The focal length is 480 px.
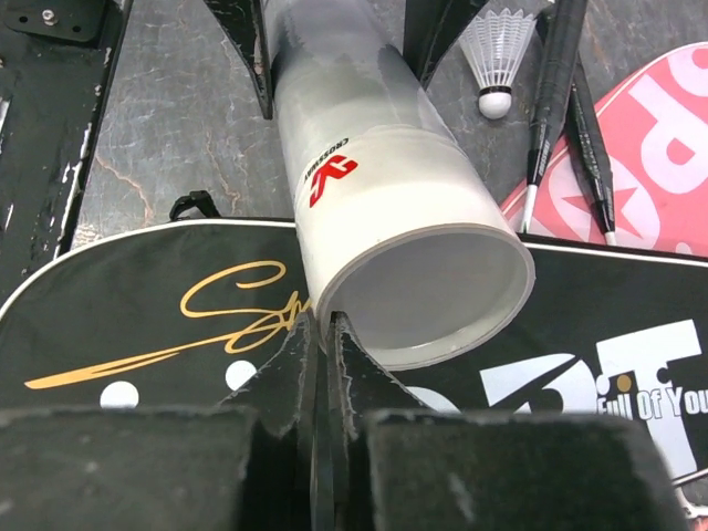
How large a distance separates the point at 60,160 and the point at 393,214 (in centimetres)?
32.7

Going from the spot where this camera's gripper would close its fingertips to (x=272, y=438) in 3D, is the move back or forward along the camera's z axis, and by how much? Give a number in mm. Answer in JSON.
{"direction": "back", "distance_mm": 107}

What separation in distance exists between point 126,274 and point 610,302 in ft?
1.071

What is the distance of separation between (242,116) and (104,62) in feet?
0.387

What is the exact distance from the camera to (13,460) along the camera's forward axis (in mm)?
31

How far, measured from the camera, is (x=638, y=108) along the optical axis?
439mm

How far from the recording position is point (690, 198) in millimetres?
428

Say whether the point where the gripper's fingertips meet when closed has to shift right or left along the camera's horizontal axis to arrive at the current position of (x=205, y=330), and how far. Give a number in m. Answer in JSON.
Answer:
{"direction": "left", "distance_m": 0.083}

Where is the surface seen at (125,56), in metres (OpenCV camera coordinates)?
(-0.186, -0.170, 0.378)

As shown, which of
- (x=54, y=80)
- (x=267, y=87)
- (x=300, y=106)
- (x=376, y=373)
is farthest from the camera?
(x=54, y=80)

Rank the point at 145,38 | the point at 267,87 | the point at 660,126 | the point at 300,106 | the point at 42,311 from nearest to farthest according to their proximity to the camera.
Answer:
the point at 300,106 < the point at 267,87 < the point at 42,311 < the point at 145,38 < the point at 660,126

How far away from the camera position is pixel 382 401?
0.265 feet

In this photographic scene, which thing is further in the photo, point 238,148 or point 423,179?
point 238,148

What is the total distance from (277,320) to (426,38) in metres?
0.182

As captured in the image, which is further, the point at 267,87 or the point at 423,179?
the point at 267,87

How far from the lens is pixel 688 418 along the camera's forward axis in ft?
1.133

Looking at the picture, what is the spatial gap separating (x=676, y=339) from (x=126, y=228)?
406 millimetres

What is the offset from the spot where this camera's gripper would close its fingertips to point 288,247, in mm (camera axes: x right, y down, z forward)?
(-34, -29, 160)

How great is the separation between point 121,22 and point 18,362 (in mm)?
283

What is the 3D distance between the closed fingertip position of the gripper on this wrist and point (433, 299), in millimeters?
35

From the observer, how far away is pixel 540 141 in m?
0.370

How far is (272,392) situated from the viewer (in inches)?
3.30

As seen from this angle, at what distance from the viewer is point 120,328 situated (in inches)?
11.16

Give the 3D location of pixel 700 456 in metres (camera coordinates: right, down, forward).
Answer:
(0.242, 0.134, 0.344)

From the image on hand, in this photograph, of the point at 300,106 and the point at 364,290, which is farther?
the point at 300,106

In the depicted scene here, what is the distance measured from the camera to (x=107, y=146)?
357 millimetres

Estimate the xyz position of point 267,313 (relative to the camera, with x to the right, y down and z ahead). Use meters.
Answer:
(-0.055, 0.030, 0.299)
